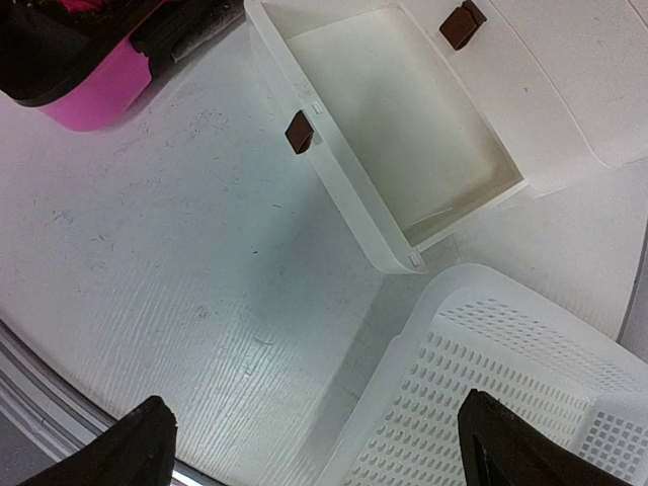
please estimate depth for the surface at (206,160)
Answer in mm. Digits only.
298
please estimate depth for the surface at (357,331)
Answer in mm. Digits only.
291
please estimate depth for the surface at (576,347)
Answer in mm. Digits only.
213
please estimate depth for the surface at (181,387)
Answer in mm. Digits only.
276
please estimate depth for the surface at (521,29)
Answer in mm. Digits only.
157
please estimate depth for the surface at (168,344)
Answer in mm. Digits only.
279
